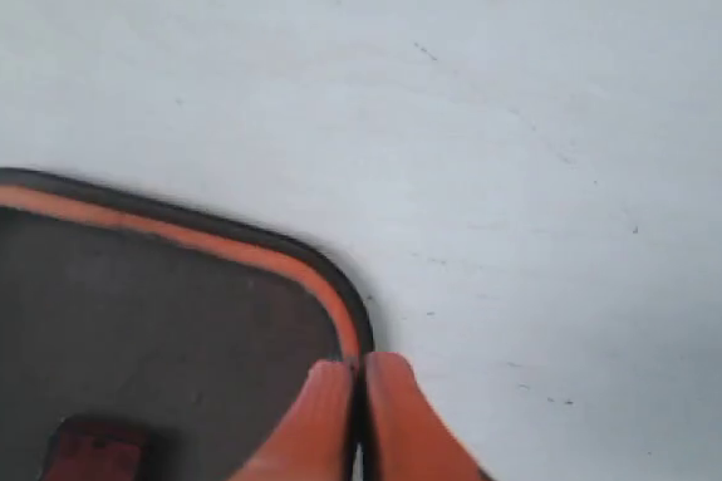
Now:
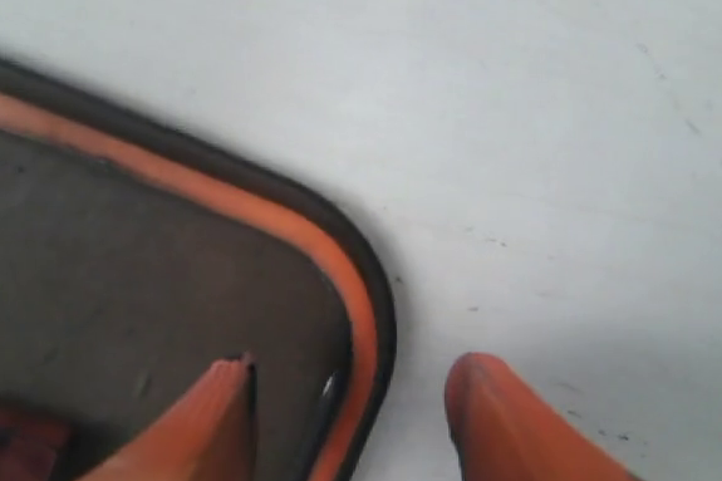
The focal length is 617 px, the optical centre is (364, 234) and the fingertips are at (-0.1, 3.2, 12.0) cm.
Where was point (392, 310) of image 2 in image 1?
[368, 321]
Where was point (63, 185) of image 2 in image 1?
[126, 258]
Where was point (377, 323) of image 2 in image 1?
[356, 331]
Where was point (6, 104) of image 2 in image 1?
[87, 209]
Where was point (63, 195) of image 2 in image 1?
[127, 265]
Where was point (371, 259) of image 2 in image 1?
[346, 284]
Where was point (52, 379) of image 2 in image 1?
[130, 398]
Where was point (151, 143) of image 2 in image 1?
[183, 221]
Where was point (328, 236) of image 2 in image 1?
[312, 271]
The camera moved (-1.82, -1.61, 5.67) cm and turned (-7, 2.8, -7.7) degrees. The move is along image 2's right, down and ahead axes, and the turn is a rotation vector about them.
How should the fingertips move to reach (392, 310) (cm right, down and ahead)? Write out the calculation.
Match in image 1: (368, 321)
Lens distortion: small
Corrected for the turn = (368, 321) rotated by (7, -2.8, 7.7) degrees = (331, 243)
Shift in y = 243 - 310 = -67 px
Pixels from centre = 243 - 234 = 9 px
Depth = (focal length · move down - pixels from centre · move ahead) / shift = (617 · (-1.61) - 9 · 5.67) / (-67) = (-993.37 - 51.03) / (-67) = -1044.4 / (-67) = 15.6 cm
Right of the camera = (x - centre x) · depth / focal length = (392 - 364) · 15.6 / 617 = 0.7 cm
Down from the camera = (y - centre y) · depth / focal length = (310 - 234) · 15.6 / 617 = 1.9 cm
From the fingertips = (right, down, depth) - fingertips = (0.7, 1.9, 15.6) - (-0.1, 3.2, 12.0) = (0.8, -1.3, 3.6) cm
Would the fingertips close on that exact spot? no
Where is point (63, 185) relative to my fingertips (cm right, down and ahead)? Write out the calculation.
Match in image 1: (126, 258)
Lens distortion: small
Corrected for the turn = (126, 258) rotated by (7, -2.8, 7.7) degrees = (93, 147)
Shift in y = 147 - 185 = -38 px
Pixels from centre = 147 - 234 = -87 px
Depth = (focal length · move down - pixels from centre · move ahead) / shift = (617 · (-1.61) - (-87) · 5.67) / (-38) = (-993.37 - (-493.29)) / (-38) = -500.08 / (-38) = 13.2 cm
Right of the camera = (x - centre x) · depth / focal length = (63 - 364) · 13.2 / 617 = -6.4 cm
Down from the camera = (y - centre y) · depth / focal length = (185 - 234) · 13.2 / 617 = -1.0 cm
From the fingertips = (right, down, depth) - fingertips = (-6.4, -1.0, 13.2) - (-0.1, 3.2, 12.0) = (-6.3, -4.2, 1.2) cm
Would the fingertips close on that exact spot? no
